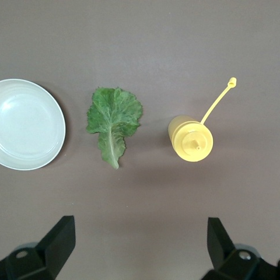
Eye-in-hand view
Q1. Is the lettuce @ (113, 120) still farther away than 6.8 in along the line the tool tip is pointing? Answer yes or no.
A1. yes

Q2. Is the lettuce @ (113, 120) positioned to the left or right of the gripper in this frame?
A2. left

